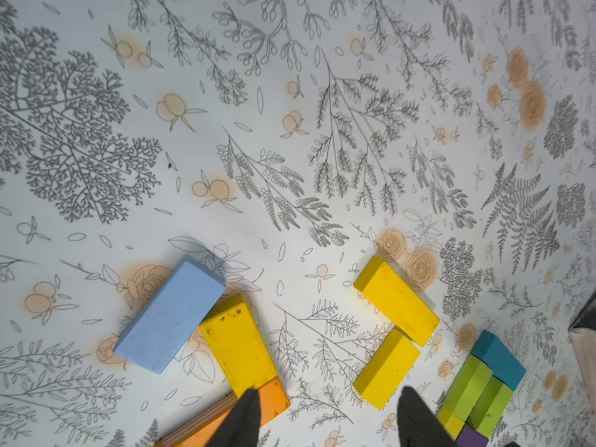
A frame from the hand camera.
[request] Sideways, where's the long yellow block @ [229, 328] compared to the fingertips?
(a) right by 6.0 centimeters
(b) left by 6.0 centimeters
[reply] (b)
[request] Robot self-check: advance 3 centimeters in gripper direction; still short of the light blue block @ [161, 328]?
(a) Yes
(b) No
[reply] (a)
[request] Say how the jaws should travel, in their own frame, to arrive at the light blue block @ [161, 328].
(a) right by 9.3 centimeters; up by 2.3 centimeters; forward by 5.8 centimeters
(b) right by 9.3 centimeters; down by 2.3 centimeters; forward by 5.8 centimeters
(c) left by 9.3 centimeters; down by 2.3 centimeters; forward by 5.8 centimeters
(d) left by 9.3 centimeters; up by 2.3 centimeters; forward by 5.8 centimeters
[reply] (c)
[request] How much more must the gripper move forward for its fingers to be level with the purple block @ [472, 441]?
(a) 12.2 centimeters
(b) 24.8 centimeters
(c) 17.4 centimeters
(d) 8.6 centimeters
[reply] (a)
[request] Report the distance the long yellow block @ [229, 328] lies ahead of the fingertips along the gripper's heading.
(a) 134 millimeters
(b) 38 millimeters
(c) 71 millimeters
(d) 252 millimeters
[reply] (c)
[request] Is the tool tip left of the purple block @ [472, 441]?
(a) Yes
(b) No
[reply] (a)
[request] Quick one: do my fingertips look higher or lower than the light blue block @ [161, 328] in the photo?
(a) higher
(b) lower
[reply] (b)
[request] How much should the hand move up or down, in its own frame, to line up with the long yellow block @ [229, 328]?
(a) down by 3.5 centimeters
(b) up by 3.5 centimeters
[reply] (a)
